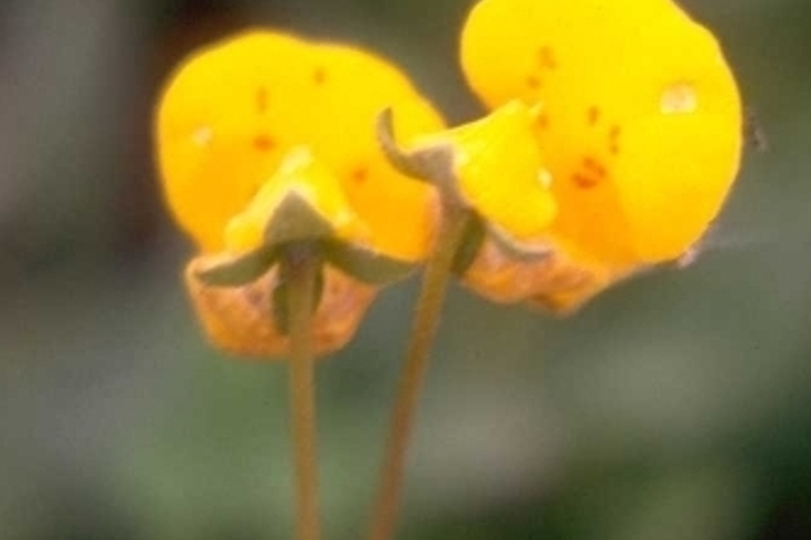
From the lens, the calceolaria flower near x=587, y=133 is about 15.1 cm away.
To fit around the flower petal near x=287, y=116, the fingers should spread 1.5 cm.
